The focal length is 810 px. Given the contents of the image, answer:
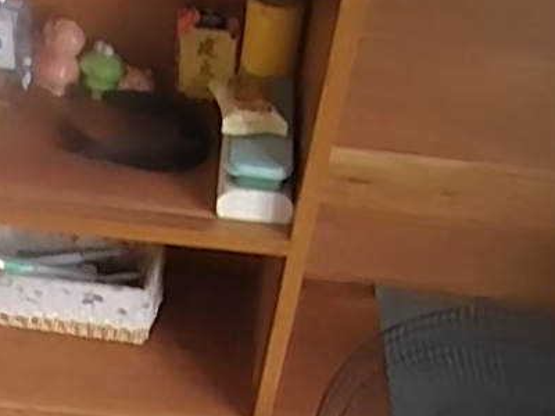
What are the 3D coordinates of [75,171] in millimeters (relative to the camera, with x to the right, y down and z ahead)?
(-168, -31, 664)

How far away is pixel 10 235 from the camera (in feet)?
2.841

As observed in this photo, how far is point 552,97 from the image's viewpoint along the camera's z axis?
0.812m

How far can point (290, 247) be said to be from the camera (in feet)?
2.120

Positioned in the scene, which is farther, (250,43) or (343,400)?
(343,400)

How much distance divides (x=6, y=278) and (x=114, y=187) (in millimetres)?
213

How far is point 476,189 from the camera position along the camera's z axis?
2.868 feet

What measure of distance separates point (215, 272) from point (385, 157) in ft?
0.759

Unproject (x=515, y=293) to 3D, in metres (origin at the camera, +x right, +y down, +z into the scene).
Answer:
(0.263, 0.095, 0.918)

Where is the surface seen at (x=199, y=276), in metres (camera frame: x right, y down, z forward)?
(-0.090, 0.079, 0.919)

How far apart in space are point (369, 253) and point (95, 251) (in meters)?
0.310

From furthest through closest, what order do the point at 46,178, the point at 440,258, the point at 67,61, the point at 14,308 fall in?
1. the point at 440,258
2. the point at 14,308
3. the point at 67,61
4. the point at 46,178

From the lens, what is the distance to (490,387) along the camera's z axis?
81.0 cm

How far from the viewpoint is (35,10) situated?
756 mm

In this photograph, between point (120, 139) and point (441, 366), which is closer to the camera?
point (120, 139)

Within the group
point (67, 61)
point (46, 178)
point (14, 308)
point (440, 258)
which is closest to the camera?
point (46, 178)

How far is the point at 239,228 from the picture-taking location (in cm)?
65.0

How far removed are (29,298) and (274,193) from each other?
0.319m

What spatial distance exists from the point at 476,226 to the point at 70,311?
0.443 m

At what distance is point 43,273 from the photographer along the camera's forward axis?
799 mm

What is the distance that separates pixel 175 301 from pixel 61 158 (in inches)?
10.89

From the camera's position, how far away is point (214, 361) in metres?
0.842

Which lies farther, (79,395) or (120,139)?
(79,395)
